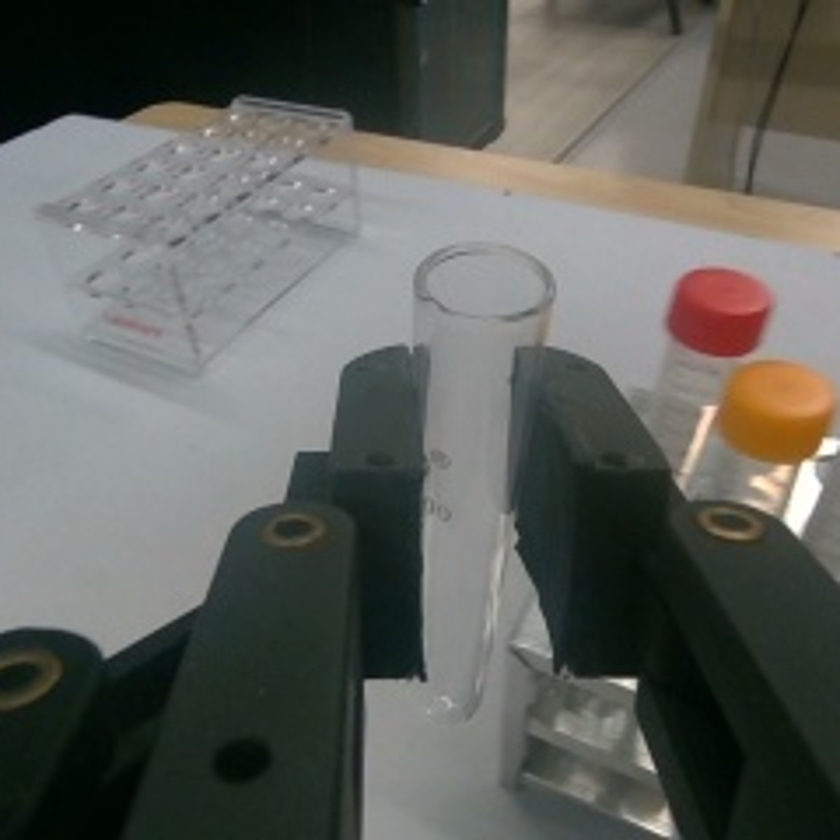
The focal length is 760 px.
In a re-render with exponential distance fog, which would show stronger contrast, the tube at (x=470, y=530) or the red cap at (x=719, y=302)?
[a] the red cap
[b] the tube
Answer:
b
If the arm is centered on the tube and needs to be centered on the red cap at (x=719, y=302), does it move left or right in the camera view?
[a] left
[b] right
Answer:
b
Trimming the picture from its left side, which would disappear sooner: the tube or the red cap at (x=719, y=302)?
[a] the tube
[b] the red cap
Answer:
a
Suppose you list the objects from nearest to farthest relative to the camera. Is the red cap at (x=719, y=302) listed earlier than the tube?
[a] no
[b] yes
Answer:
a
